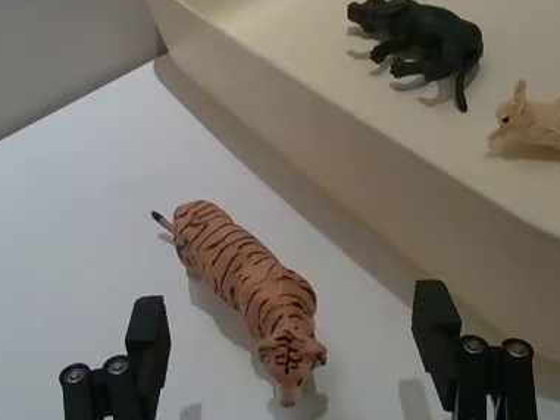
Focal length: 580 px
The depth of point column 472, row 146 is 28.1 centimetres.
Measured from the camera, the closer of point column 472, row 419 and the tiger at column 243, row 292 is point column 472, row 419.
Point column 522, row 75 sits 31.0 centimetres from the camera.
The distance separating point column 275, row 191 and the tiger at column 243, row 292 is roughly 10.5 centimetres.
Between point column 275, row 191 and point column 540, row 13, the more distant from the lens is point column 540, row 13.
The real-world distance between point column 522, row 75 and point column 166, row 388 is approximately 23.9 centimetres.
The estimated depth of point column 534, row 162 from the camera is 26.7 centimetres.
The depth of point column 166, row 388 is 22.4 centimetres.
